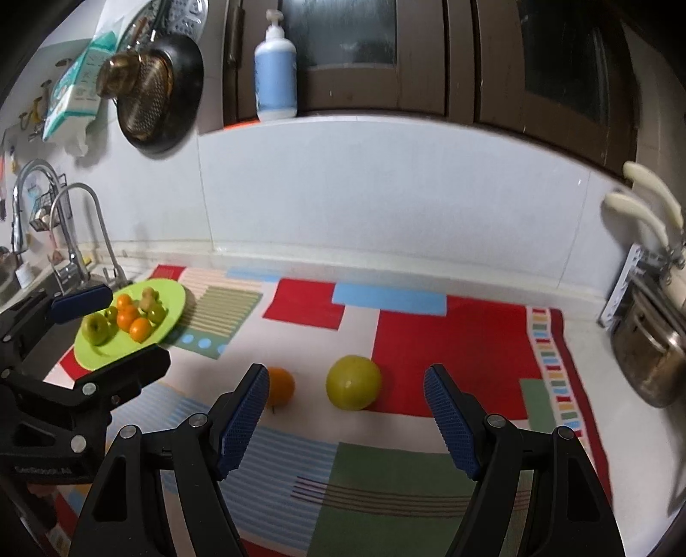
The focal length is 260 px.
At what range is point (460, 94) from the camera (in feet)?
0.880

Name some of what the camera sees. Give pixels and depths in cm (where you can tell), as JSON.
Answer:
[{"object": "soap bottle", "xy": [275, 72], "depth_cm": 25.0}, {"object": "apple", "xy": [353, 382], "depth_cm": 20.9}, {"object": "steel pot", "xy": [647, 355]}]

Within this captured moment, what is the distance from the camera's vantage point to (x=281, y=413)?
22.3 cm

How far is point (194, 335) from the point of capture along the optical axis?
0.991ft

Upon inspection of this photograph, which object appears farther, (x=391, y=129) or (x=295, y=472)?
(x=391, y=129)

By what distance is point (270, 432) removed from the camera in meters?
0.204

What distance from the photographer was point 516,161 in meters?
0.251

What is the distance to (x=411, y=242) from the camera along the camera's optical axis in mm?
349

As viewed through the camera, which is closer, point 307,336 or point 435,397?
point 435,397

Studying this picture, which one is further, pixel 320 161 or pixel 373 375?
pixel 320 161

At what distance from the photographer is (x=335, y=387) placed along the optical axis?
0.214m

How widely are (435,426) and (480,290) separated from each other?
0.694 ft

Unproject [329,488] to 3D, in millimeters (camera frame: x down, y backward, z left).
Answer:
(150, -164, 14)

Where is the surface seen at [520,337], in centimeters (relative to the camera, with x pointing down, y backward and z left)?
(5.7, -29.5, -23.1)

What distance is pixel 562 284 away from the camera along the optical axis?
0.320m

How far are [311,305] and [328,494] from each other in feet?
0.790

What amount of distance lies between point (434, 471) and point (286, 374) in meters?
0.155

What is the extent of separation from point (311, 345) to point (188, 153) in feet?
1.183
